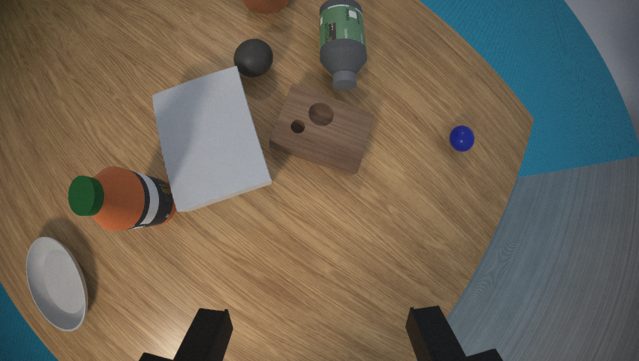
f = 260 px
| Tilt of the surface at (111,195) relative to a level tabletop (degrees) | 62 |
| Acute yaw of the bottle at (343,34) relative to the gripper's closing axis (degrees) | 90 |
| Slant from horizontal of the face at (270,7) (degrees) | 90 |
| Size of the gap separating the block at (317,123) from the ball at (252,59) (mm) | 38 |
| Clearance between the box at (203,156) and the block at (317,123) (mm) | 11 |
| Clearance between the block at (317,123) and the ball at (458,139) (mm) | 131 |
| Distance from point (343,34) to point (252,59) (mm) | 115 |
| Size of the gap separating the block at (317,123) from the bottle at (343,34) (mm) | 19 |
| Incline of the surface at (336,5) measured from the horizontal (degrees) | 26 |
